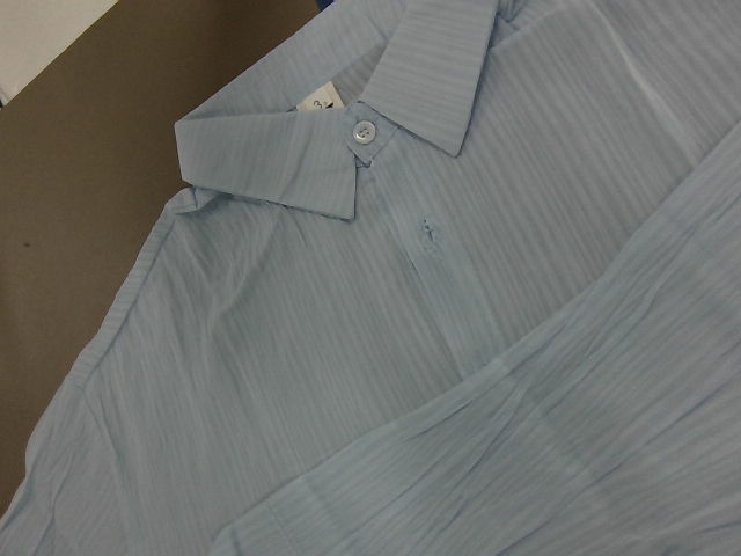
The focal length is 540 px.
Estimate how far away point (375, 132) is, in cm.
28.9
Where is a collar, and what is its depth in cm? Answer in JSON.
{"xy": [243, 147], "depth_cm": 32.0}
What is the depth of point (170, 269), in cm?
33.8
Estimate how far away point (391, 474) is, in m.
0.27
